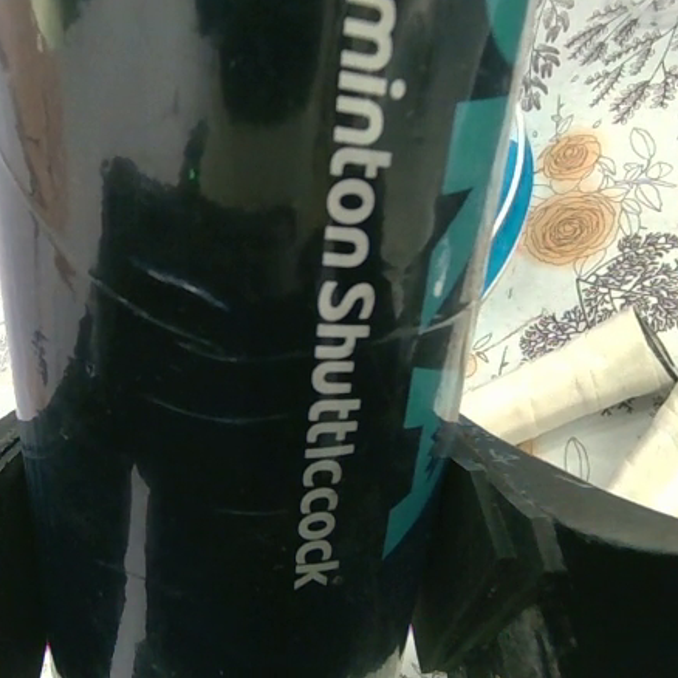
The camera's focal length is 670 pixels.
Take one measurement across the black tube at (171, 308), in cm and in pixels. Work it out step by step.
True span: about 5.4 cm
Opposite edges: (6, 308), (474, 308)
Span in pixels = 474 - 6 = 468 px
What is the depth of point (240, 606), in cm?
7.9
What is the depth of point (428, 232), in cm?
6.6
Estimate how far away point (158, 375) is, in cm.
6.8
